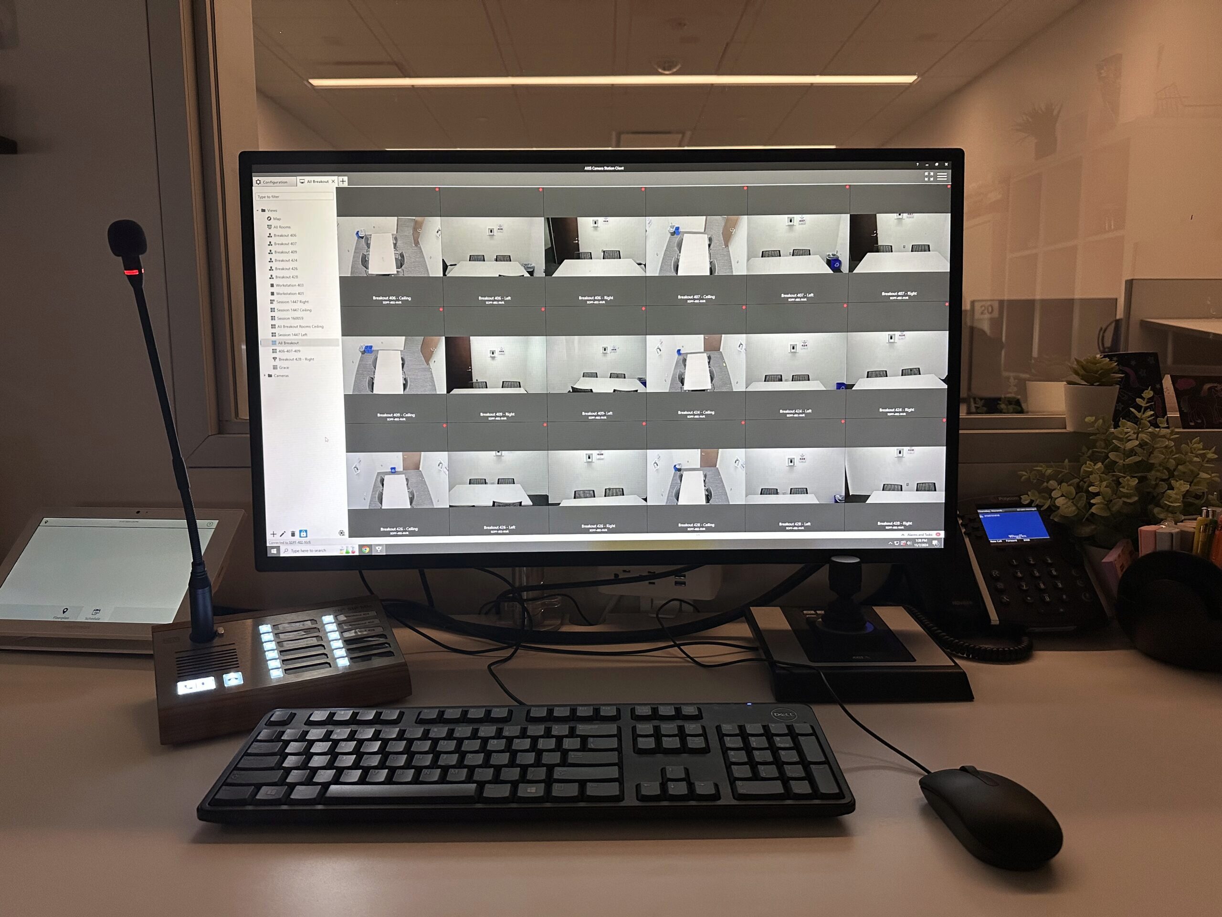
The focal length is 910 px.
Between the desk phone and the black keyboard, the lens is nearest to the black keyboard.
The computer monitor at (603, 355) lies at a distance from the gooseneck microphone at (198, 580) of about 0.390 m.
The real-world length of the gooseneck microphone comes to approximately 0.353 m.
